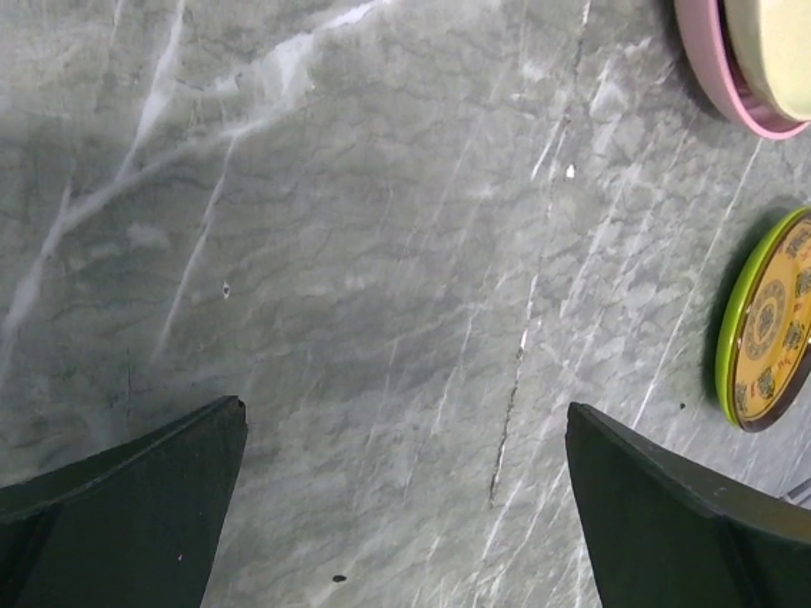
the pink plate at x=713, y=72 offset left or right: Right 5 inches
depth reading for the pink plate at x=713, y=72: 9 inches
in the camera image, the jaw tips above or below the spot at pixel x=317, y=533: Above
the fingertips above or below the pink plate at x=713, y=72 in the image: Below
